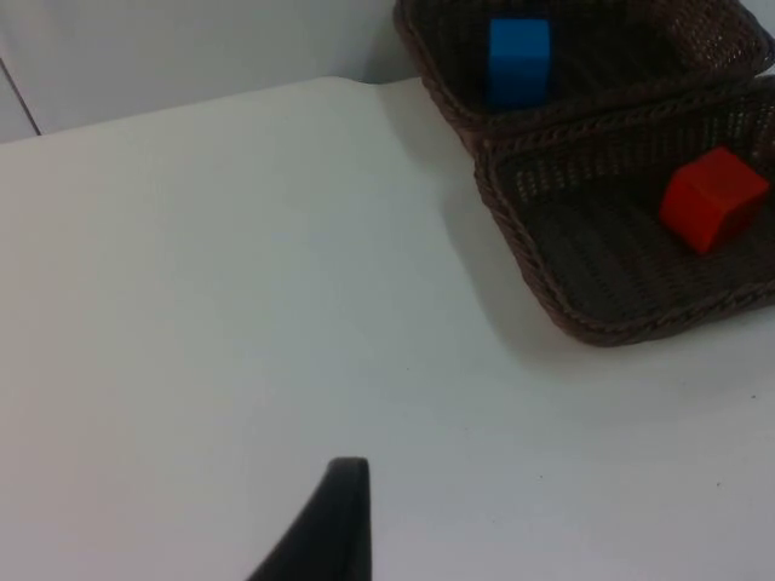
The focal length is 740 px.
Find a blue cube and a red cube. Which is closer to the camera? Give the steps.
Blue cube: at (521, 42), depth: about 62.0 cm
Red cube: at (715, 199), depth: about 52.7 cm
Depths: 52.7 < 62.0
Answer: red cube
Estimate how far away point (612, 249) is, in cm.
56.4
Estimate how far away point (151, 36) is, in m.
0.628
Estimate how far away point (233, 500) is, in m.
0.472
